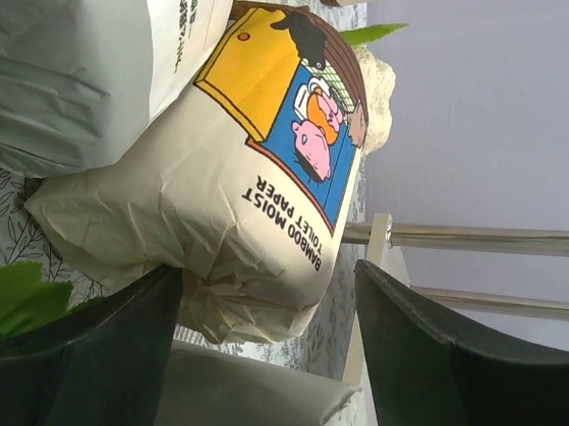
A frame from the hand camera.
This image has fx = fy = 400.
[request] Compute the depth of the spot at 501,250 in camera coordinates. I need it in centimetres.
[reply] 38.6 cm
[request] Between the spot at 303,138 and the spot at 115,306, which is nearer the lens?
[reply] the spot at 115,306
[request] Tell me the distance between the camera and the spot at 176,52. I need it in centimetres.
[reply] 10.3 cm
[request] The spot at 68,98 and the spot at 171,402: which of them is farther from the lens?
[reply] the spot at 171,402
